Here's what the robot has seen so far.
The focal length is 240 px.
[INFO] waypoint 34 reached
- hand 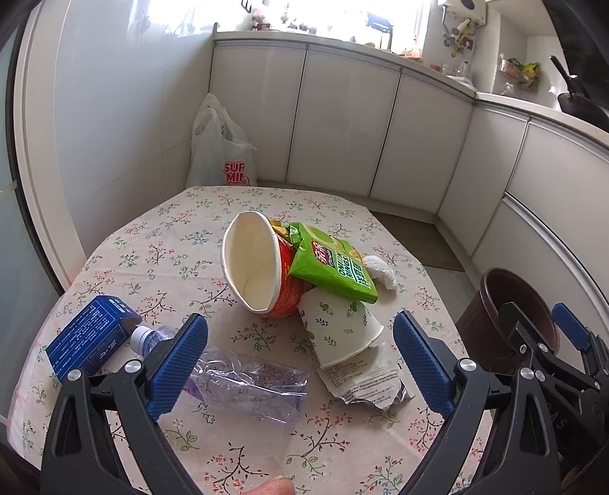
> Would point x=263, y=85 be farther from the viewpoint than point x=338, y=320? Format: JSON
{"estimate": true}
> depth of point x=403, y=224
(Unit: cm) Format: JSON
{"estimate_cm": 113.6}
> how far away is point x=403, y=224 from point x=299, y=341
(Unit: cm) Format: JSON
{"estimate_cm": 102.9}
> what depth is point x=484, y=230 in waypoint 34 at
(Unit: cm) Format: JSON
{"estimate_cm": 75.8}
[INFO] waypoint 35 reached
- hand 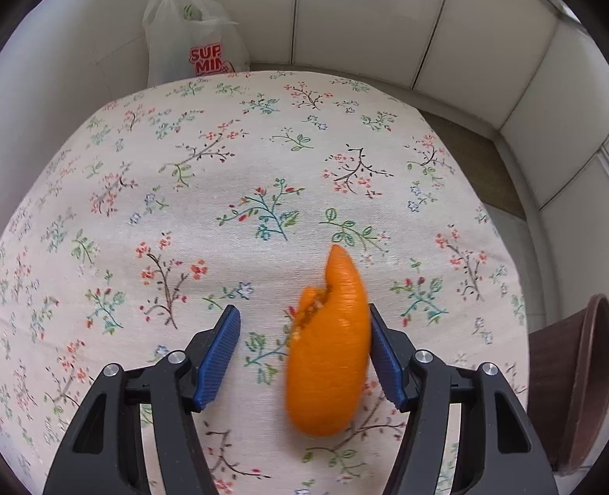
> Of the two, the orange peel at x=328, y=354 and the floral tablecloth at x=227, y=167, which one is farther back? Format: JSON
{"estimate": "floral tablecloth"}
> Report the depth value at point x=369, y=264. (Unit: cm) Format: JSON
{"estimate_cm": 13.9}
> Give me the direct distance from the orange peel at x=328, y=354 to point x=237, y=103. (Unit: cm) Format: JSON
{"estimate_cm": 23.3}
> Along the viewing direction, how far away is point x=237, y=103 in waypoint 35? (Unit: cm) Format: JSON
{"estimate_cm": 20.5}
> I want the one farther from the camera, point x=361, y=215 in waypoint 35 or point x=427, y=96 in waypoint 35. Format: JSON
{"estimate": "point x=427, y=96 in waypoint 35"}
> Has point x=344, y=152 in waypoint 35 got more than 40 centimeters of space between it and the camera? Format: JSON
{"estimate": false}
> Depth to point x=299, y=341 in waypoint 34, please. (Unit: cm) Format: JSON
{"estimate_cm": 26.6}
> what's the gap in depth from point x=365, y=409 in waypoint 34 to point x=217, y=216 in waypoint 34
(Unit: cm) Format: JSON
{"estimate_cm": 24.8}
